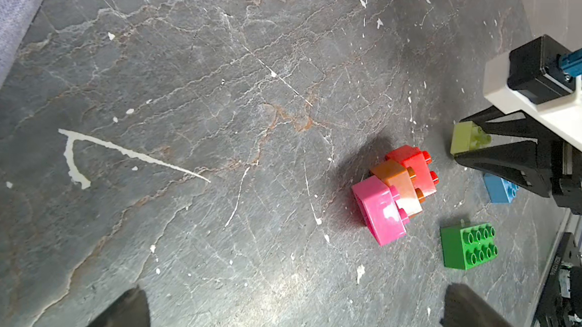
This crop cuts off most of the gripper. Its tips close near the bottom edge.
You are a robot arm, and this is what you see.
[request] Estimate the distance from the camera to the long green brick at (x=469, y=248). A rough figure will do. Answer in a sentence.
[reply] Along the camera's viewing axis, the long green brick at (x=469, y=248) is 12 inches out.
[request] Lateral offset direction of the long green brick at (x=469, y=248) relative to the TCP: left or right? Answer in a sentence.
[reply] Relative to the gripper, the long green brick at (x=469, y=248) is on the right.
